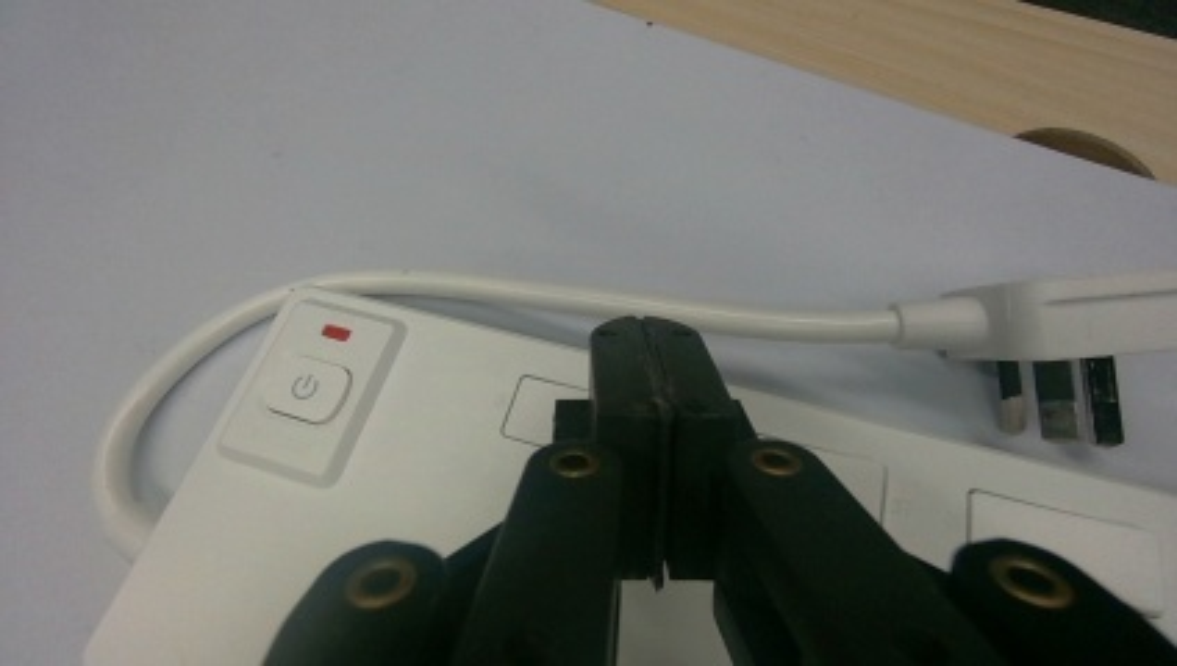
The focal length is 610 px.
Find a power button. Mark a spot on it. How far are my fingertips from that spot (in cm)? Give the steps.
Where the fingertips would meet: pixel (635, 367), depth ≈ 11.2 cm
Power button: pixel (309, 387), depth ≈ 12.9 cm
Forward = object depth - fingertip depth = 12.9 - 11.2 = 1.7 cm
Right of the fingertips ≈ -6.8 cm
Down from the fingertips ≈ 0.5 cm
Straight-line distance = √(forward² + right² + down²) = √(1.7² + (-6.8)² + 0.5²) = 7.0 cm
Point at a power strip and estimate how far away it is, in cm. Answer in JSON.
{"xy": [381, 428], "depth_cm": 12.5}
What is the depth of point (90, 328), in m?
0.174
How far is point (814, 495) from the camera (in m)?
0.066
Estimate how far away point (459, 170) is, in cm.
19.0
